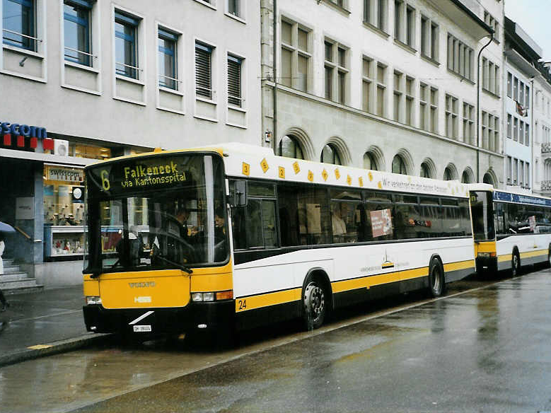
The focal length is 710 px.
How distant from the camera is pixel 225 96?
76.6ft

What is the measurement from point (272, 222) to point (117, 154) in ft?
32.8

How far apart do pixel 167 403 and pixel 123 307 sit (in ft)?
11.5

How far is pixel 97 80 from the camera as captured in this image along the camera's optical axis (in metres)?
18.8

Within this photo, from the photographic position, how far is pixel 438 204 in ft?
58.3

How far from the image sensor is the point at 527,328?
11.1 m

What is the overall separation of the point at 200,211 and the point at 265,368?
237 centimetres

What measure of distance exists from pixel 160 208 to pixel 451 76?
120 feet

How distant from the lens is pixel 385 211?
48.8ft

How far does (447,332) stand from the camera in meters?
10.9

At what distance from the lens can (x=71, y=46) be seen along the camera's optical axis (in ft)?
60.1

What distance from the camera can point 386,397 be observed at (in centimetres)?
665

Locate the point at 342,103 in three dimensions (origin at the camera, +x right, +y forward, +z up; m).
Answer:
(2.89, 30.70, 4.43)

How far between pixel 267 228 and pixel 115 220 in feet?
7.32

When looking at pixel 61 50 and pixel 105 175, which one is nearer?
pixel 105 175

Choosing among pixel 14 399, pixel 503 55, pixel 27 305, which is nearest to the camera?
pixel 14 399

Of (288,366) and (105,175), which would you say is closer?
(288,366)

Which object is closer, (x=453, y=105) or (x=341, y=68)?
(x=341, y=68)

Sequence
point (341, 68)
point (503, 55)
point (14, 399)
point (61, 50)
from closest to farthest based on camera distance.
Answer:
point (14, 399), point (61, 50), point (341, 68), point (503, 55)

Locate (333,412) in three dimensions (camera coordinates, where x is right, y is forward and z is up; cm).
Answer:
(50, 613, -177)

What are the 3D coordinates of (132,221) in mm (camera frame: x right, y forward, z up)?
(-2012, 10083, -214)

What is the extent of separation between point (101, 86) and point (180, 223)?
33.7 ft

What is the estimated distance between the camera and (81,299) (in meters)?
15.7
